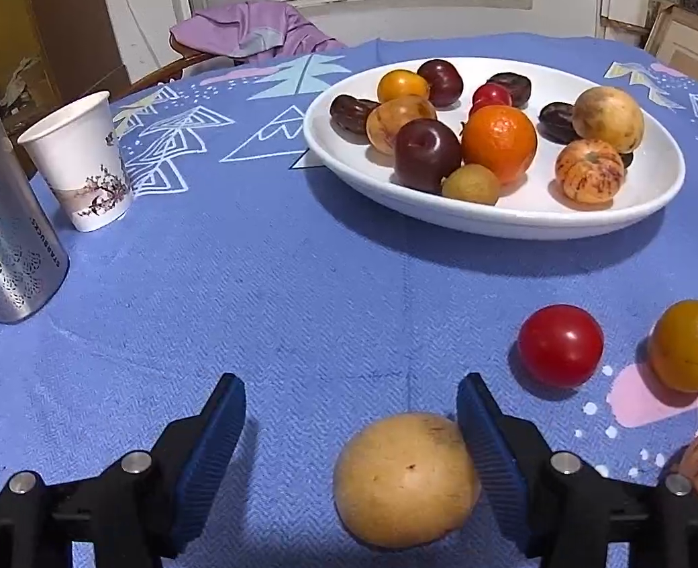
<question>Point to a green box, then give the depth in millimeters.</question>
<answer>Not visible.</answer>
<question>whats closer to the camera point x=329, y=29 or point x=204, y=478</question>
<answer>point x=204, y=478</answer>
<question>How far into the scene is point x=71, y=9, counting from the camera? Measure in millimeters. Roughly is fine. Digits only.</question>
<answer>757</answer>
